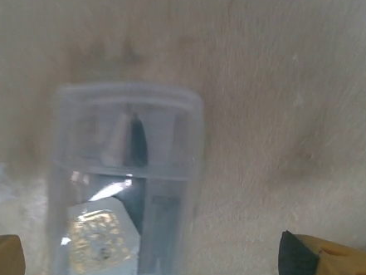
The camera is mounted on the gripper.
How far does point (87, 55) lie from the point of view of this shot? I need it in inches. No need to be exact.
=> 4 inches.
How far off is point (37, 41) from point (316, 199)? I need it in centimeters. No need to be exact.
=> 11 centimeters.
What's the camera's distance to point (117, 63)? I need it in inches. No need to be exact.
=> 4 inches.
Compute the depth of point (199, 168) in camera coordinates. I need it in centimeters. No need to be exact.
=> 11 centimeters.
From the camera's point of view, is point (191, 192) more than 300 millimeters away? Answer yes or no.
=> No.
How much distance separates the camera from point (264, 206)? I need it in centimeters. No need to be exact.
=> 12 centimeters.
